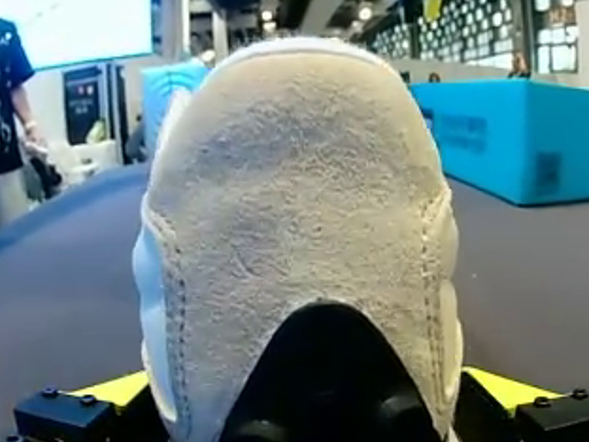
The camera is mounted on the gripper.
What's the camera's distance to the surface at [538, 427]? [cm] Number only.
6.2
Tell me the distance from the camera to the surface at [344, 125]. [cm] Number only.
5.7
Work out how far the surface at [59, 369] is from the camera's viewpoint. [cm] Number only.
16.7
